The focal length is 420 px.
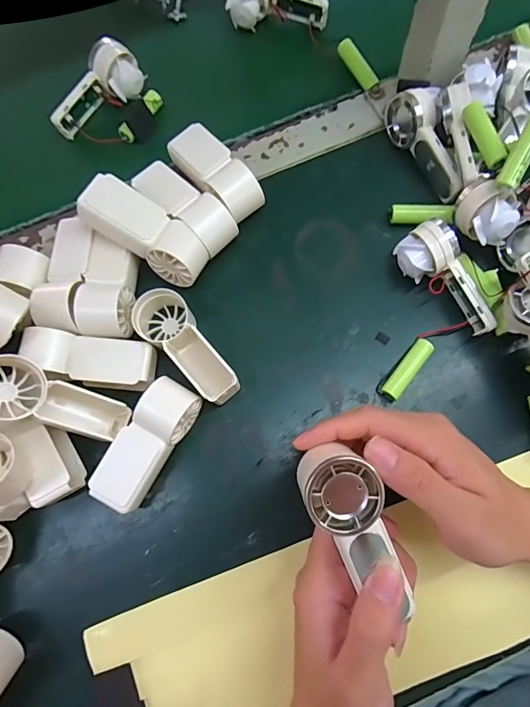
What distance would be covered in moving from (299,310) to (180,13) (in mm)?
339

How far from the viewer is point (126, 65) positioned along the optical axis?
0.392 m

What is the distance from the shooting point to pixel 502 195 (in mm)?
288

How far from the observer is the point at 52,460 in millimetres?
291

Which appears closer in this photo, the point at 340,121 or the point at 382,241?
the point at 382,241

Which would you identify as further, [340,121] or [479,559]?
[340,121]

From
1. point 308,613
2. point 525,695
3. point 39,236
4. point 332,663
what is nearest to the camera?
point 332,663

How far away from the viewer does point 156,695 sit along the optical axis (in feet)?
0.880

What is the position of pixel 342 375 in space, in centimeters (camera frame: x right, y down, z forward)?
(6.0, 1.7, 31.8)

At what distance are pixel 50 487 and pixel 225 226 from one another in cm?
22.4

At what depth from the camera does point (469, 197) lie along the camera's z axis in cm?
29.9

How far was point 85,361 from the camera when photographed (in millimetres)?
317

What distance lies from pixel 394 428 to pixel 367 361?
9.6cm

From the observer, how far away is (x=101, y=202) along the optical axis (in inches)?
12.07

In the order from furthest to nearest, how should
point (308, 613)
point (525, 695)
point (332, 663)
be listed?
point (525, 695), point (308, 613), point (332, 663)

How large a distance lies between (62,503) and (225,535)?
122 millimetres

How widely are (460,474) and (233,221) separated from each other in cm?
23.7

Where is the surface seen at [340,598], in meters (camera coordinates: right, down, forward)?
(0.041, 0.134, 0.221)

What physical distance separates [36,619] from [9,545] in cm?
5.7

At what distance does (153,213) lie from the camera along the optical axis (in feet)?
1.046

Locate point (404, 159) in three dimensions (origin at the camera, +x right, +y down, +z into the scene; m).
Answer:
(0.119, -0.163, 0.356)

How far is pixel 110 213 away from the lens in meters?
0.307

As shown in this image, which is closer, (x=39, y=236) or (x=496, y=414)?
(x=496, y=414)
